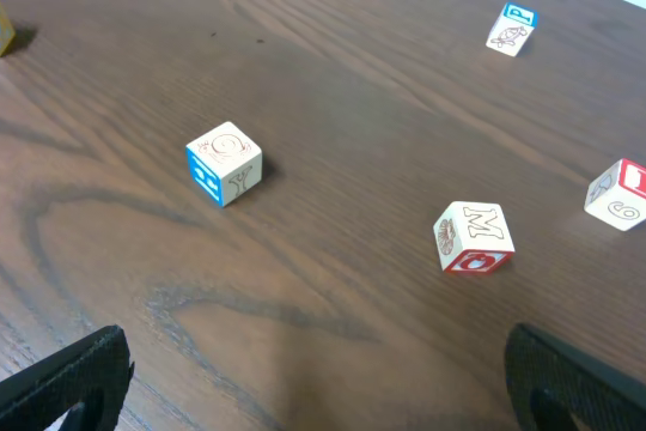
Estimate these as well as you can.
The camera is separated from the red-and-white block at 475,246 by 8 in.
